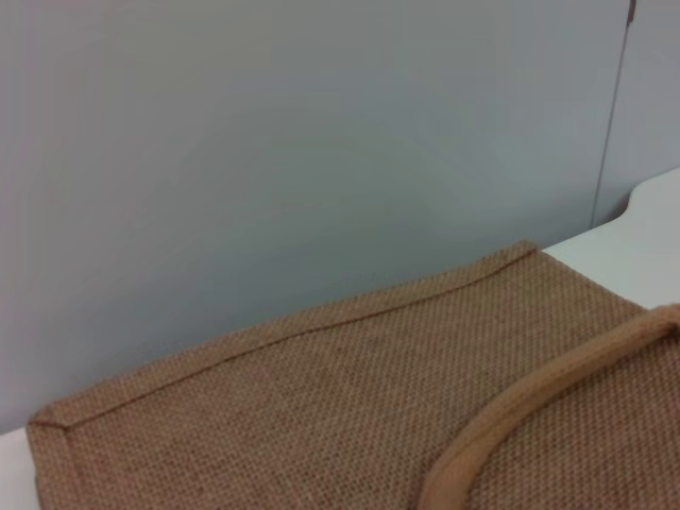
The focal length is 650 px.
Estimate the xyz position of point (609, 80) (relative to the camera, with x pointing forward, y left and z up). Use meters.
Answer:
(0.380, -0.161, 0.104)

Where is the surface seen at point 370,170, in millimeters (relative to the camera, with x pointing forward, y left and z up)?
(314, -18, 42)

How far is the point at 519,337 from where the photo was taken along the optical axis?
0.28 metres

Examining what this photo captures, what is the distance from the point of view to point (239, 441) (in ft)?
0.78

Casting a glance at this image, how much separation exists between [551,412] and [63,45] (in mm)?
221

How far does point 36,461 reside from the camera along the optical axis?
233mm

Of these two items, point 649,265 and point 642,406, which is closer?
point 642,406

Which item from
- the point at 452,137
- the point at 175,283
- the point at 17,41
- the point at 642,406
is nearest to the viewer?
the point at 17,41

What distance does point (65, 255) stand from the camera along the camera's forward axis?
9.98 inches

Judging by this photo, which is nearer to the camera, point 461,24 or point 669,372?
point 669,372

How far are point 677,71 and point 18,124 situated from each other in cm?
38.2

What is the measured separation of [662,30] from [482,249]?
169mm

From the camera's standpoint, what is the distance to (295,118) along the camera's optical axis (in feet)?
0.92

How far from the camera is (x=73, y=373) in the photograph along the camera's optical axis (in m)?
0.28

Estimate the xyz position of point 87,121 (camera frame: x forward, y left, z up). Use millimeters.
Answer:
(237, 89, 49)

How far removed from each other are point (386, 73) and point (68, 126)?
139 mm

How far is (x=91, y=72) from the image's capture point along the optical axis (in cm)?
23.1

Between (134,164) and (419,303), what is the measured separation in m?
0.14

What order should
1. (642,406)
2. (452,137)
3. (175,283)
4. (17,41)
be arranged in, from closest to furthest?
(17,41) < (642,406) < (175,283) < (452,137)

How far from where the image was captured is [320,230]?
0.31m

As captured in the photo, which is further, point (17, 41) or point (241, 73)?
point (241, 73)

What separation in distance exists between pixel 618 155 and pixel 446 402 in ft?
0.81

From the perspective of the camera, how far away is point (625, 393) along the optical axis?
0.25 metres
